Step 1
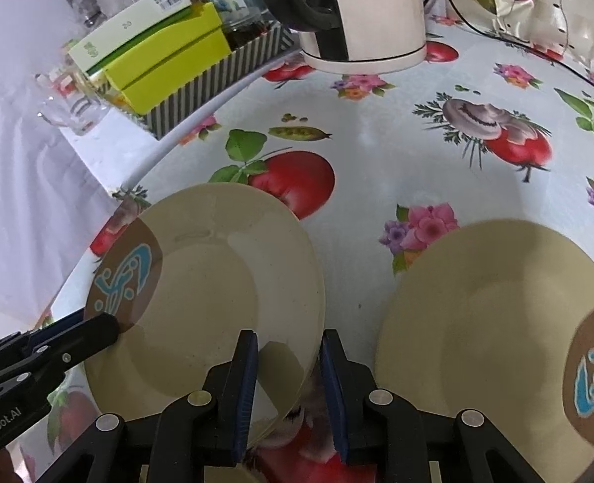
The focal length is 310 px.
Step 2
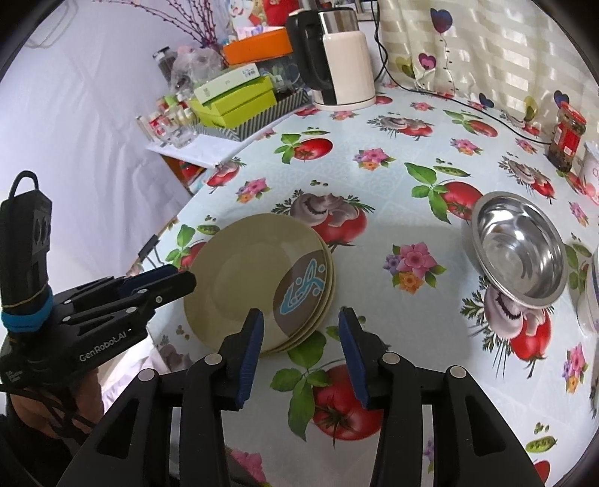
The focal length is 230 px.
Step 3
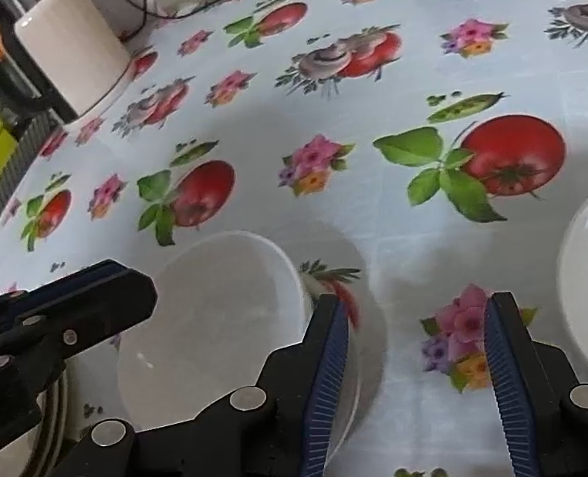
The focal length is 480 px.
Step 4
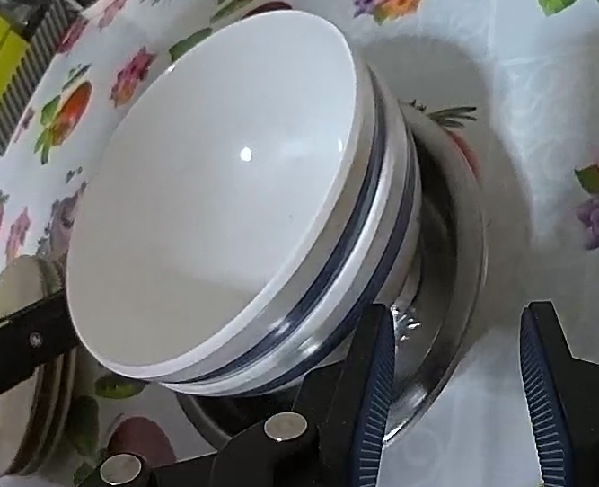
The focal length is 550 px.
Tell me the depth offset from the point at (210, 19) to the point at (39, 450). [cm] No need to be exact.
-9
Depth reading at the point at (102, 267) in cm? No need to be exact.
16
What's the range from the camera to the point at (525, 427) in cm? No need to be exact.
15
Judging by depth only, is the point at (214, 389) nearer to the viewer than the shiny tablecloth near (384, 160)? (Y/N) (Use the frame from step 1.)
Y.
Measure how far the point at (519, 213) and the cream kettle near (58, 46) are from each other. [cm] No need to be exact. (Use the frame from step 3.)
57
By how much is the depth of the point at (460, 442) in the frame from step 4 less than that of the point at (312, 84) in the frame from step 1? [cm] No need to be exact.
12
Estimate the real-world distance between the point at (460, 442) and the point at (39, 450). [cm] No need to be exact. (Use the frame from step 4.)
24
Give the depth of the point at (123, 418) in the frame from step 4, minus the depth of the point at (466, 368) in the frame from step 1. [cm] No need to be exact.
15
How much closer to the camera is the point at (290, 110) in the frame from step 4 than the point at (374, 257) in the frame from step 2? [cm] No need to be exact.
5
